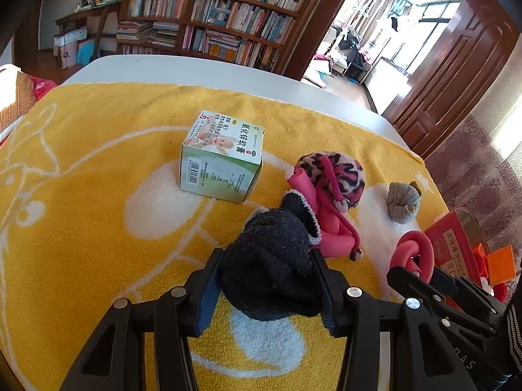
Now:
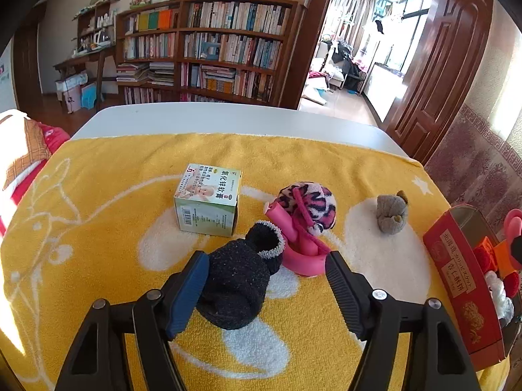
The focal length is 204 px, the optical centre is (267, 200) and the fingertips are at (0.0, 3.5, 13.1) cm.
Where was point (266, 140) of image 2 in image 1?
[279, 105]
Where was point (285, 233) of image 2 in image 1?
[310, 205]
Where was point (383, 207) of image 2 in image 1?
[396, 195]
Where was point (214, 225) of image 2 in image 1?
[225, 187]
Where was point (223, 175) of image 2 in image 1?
[243, 127]
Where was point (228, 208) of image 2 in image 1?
[250, 166]
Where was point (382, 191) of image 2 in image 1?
[392, 179]
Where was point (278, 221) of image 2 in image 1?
[302, 191]
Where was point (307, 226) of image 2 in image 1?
[334, 200]
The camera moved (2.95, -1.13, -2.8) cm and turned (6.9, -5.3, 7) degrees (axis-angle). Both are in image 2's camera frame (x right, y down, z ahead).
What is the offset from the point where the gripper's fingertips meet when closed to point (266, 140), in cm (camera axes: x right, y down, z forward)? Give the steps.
In image 1: (279, 105)
Lens distortion: small
With the camera's turn undone = (279, 105) rotated by (-6.9, 5.3, -7) degrees = (287, 131)
Shift in x = 287 − 266 = 21 px
Pixels from centre = 287 − 267 = 20 px
Depth = (focal length × move right − pixels from centre × move ahead) ÷ shift = (204 × 2.95 − 20 × (-2.8)) ÷ 21 = (601.8 − (-56)) ÷ 21 = 657.8 ÷ 21 = 31.3 cm
Right of the camera ≈ -0.2 cm
Down from the camera ≈ -9.5 cm
From the fingertips = (right, down, depth) − fingertips = (-0.2, -9.5, 31.3) − (0.0, 3.5, 13.1) = (-0.2, -13.0, 18.2) cm
If I closed now, would that point be between the fingertips? no
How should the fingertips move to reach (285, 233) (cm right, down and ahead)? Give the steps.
In image 1: (310, 205)
Lens distortion: small
With the camera's turn undone = (310, 205) rotated by (-6.9, 5.3, -7) degrees = (332, 223)
Shift in x = 332 − 285 = 47 px
Pixels from centre = 332 − 267 = 65 px
Depth = (focal length × move right − pixels from centre × move ahead) ÷ shift = (204 × 2.95 − 65 × (-2.8)) ÷ 47 = (601.8 − (-182)) ÷ 47 = 783.8 ÷ 47 = 16.7 cm
Right of the camera = (x − centre x) × depth ÷ focal length = (285 − 267) × 16.7 ÷ 204 = 1.5 cm
Down from the camera = (y − centre y) × depth ÷ focal length = (233 − 200) × 16.7 ÷ 204 = 2.7 cm
From the fingertips = (right, down, depth) − fingertips = (1.5, 2.7, 16.7) − (0.0, 3.5, 13.1) = (1.5, -0.8, 3.6) cm
If I closed now, would that point be between the fingertips? no
